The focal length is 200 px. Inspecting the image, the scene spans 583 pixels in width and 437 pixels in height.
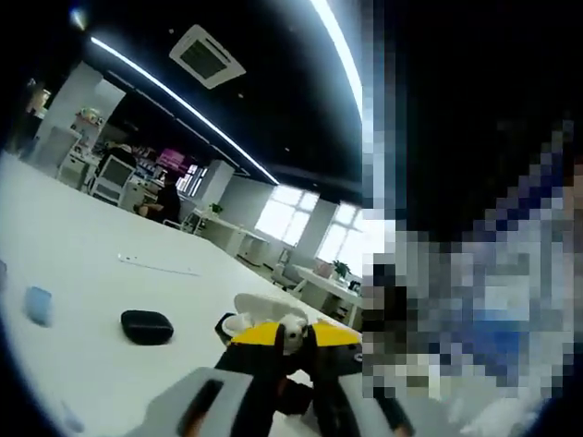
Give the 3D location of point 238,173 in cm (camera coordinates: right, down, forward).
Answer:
(-200.4, -174.1, 712.9)

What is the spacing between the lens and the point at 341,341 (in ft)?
0.256

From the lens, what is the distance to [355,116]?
7.184 feet

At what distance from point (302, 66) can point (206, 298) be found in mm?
2280

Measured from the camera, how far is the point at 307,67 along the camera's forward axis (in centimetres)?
167.0

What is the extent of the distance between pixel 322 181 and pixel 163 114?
16.056ft

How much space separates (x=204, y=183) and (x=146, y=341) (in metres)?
6.994

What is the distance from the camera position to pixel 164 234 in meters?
0.813

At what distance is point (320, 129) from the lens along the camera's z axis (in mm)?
2767

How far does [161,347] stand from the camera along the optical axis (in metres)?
0.196

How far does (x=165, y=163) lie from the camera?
2664mm

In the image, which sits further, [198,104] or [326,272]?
[198,104]

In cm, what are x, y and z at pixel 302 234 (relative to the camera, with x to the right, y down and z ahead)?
(30.9, 43.9, 542.9)

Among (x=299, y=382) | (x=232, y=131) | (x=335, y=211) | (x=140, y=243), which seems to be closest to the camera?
(x=299, y=382)

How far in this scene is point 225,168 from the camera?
6.639m

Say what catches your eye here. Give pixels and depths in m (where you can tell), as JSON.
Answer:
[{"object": "earbud case", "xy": [258, 306], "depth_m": 0.133}, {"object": "thin white cable", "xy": [161, 268]}, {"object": "white table", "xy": [78, 274]}, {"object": "small white earbud", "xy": [291, 330], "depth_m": 0.099}]

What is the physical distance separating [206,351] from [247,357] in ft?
0.909

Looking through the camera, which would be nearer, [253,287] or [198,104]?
[253,287]
